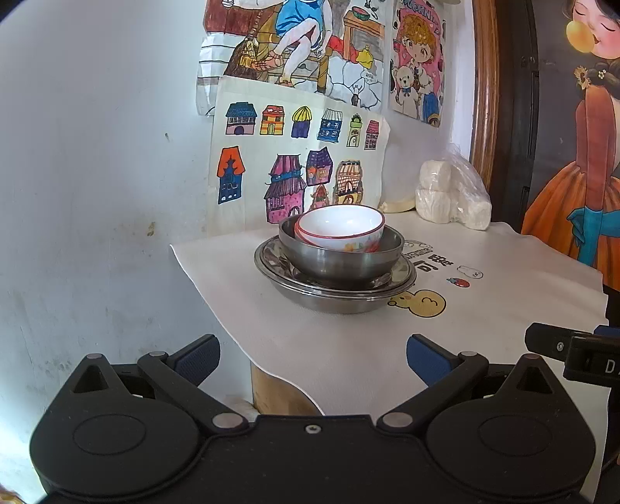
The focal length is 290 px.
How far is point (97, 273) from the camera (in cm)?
30.3
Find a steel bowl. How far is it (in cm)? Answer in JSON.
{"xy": [336, 266], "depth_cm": 24.7}
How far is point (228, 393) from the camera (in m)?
0.530
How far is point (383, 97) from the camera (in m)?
0.511
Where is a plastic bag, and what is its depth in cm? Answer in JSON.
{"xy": [450, 193], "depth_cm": 59.3}
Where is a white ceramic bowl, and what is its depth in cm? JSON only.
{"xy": [345, 228], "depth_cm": 28.1}
